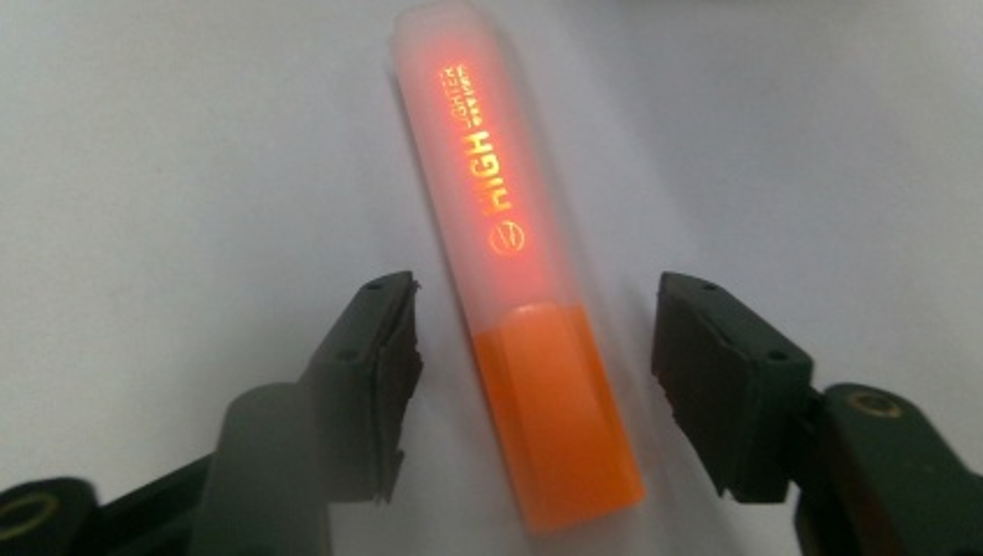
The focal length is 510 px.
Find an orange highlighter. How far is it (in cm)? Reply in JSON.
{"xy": [548, 390], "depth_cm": 9.7}
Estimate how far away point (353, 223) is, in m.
0.122
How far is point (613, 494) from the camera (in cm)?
9.4
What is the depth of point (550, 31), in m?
0.133
